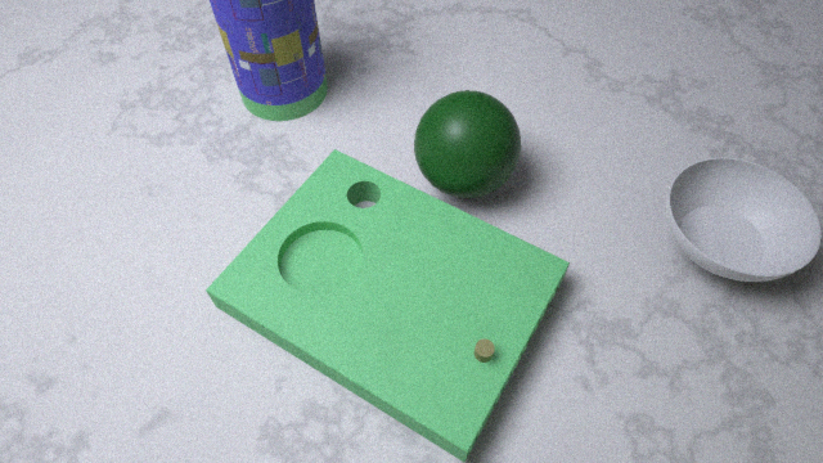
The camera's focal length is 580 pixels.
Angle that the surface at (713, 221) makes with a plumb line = 90°
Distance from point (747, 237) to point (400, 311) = 0.21 metres
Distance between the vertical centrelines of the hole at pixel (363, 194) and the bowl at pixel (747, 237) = 0.21 metres
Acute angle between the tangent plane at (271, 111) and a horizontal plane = 90°
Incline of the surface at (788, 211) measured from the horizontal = 63°
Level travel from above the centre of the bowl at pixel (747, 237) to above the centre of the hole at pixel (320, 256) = 0.23 metres
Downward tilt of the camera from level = 56°
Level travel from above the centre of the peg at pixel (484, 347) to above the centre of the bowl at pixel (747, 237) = 0.17 metres
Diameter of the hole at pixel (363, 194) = 0.02 metres
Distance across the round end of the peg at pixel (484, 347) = 0.01 metres
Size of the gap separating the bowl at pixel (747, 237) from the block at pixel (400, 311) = 0.06 metres
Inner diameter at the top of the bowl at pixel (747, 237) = 0.08 metres
